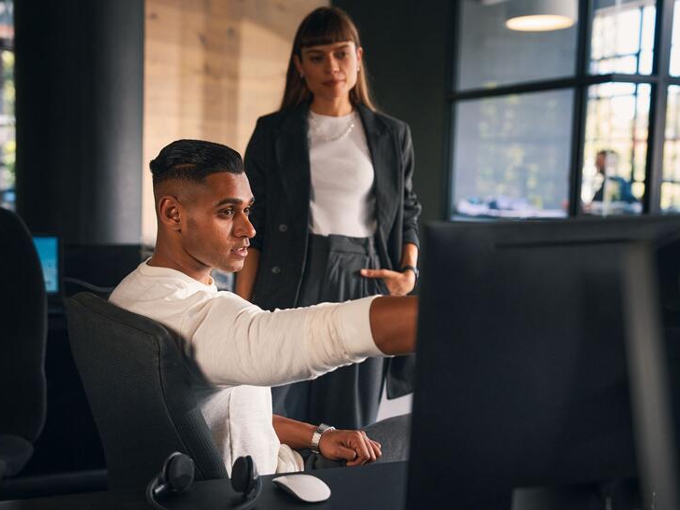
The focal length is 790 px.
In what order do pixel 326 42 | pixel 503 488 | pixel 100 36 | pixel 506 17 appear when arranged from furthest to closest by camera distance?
pixel 506 17 → pixel 100 36 → pixel 326 42 → pixel 503 488

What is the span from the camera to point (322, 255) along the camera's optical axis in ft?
6.90

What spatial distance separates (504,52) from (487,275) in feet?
17.2

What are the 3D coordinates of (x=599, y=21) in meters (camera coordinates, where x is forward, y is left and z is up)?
(4.90, -1.59, 1.43)

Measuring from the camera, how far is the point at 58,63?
3.98 m

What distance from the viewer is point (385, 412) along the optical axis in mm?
2669

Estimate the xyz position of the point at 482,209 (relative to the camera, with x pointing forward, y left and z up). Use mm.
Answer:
(5848, -1048, 336)

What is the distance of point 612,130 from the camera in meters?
4.87

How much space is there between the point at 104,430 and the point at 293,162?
3.86 ft

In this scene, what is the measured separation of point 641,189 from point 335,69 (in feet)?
11.0

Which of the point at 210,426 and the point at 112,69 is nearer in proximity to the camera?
the point at 210,426

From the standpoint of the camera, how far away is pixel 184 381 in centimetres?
97

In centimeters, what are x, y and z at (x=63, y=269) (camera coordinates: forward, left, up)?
(276, 97, -5)

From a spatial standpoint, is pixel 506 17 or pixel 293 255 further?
pixel 506 17

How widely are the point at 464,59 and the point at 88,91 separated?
2.90 metres

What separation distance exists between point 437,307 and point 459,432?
0.11 meters

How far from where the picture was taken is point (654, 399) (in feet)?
2.08

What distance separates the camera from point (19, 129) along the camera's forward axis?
13.5 ft

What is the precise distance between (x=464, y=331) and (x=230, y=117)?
5158 millimetres

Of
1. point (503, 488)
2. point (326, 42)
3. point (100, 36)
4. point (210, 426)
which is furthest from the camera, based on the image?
point (100, 36)

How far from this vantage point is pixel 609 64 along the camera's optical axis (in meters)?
4.87

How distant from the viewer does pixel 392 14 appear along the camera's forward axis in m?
6.17

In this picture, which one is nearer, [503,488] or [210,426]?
[503,488]
